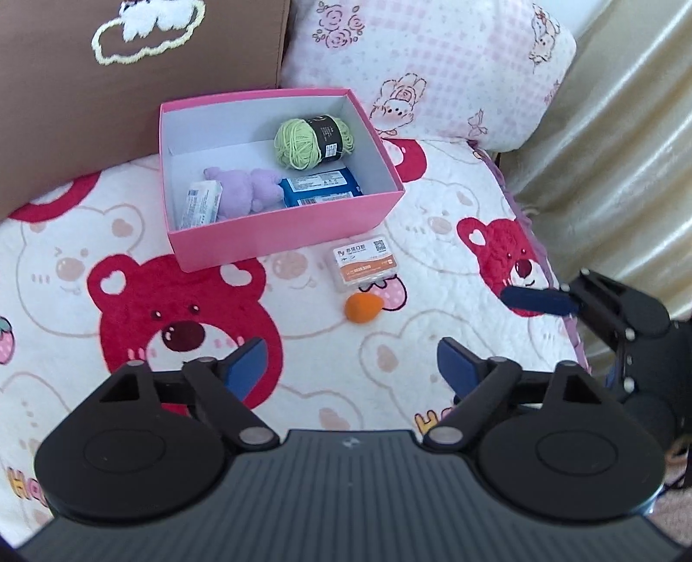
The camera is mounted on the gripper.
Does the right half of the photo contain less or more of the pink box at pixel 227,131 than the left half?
less
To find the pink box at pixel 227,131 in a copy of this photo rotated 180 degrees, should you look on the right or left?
right
